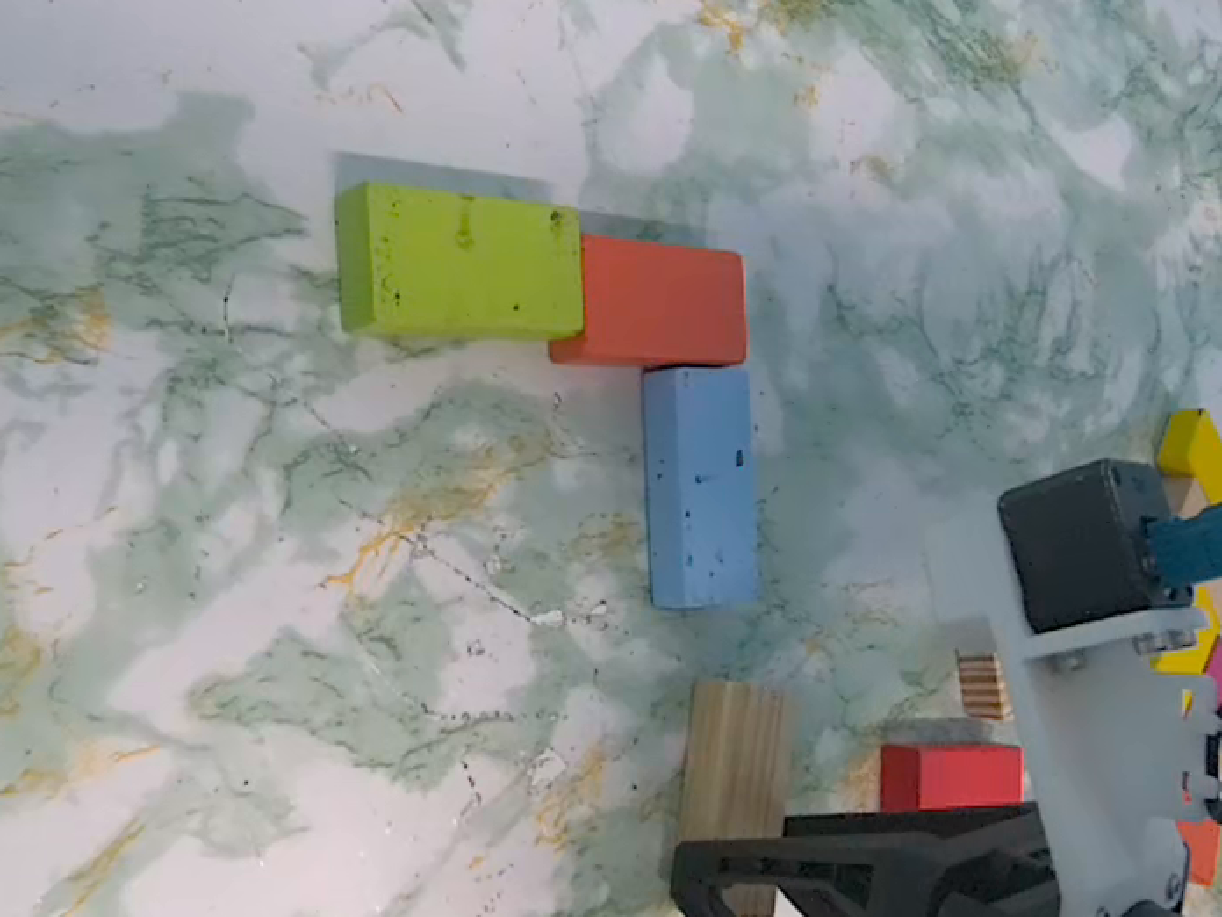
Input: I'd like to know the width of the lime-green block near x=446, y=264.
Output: 3.0 cm.
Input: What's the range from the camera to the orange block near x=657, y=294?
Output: 30.9 cm.
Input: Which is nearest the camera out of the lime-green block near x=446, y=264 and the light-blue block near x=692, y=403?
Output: The lime-green block.
